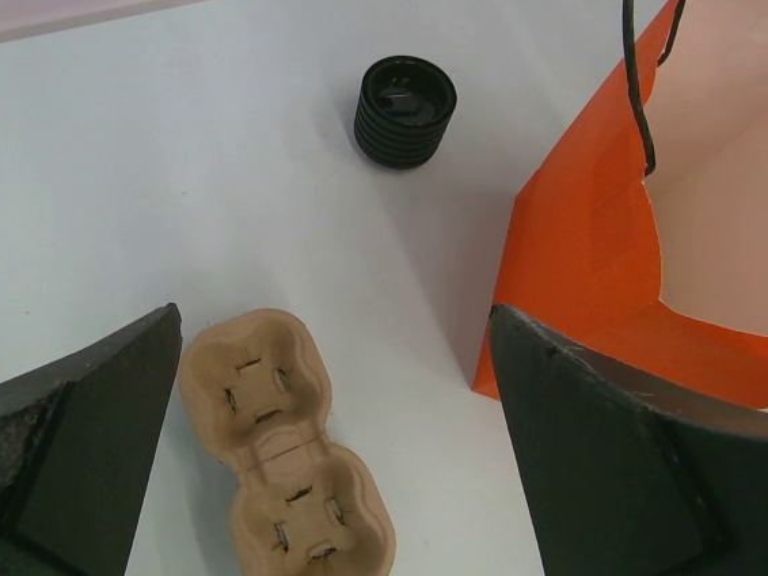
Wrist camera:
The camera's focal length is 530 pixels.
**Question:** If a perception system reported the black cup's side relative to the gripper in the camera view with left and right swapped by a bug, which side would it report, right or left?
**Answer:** Left.

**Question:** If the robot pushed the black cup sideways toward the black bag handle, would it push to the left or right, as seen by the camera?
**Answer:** Right.

